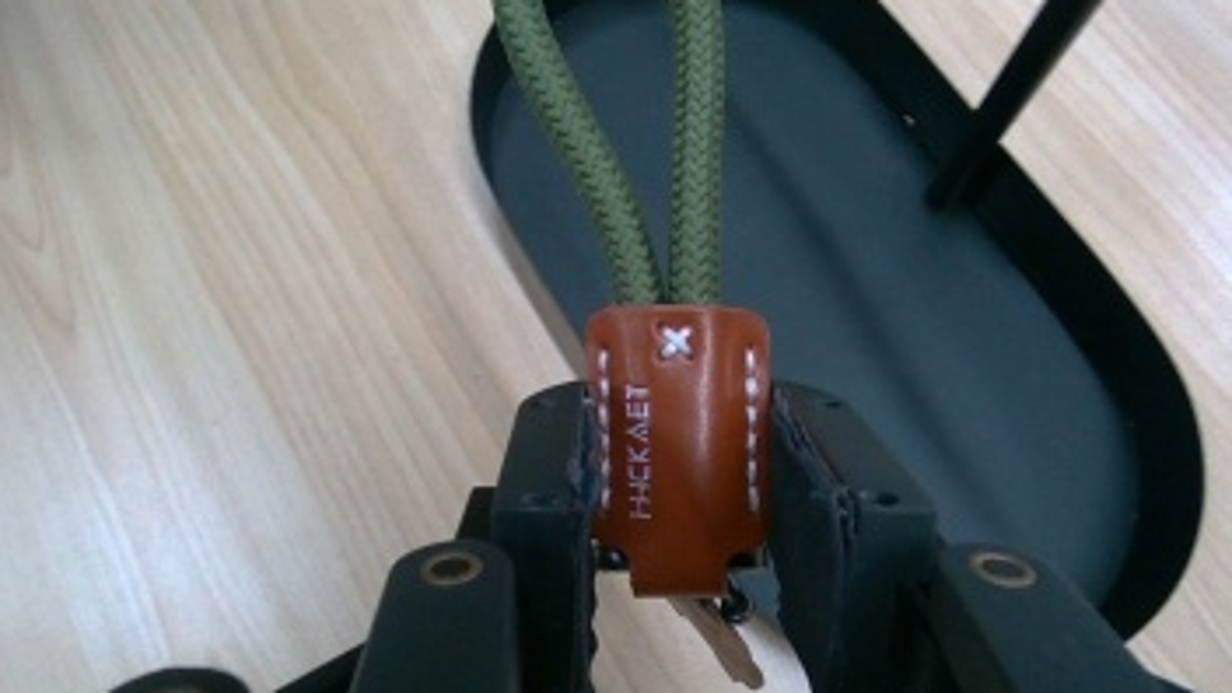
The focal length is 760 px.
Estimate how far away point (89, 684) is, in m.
0.26
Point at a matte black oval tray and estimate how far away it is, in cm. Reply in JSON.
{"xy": [946, 313], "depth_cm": 26.9}
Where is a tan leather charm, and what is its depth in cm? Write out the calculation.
Pixel: (673, 358)
Edge pixels: (677, 306), (677, 593)
Size in pixels = 593 - 306 = 287 px
Actual size ≈ 3.2 cm
Distance from the camera = focal length * actual size / size in pixels = 760 * 3.2 / 287 = 8.5 cm
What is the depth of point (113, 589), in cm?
26.8
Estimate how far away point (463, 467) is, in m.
0.27
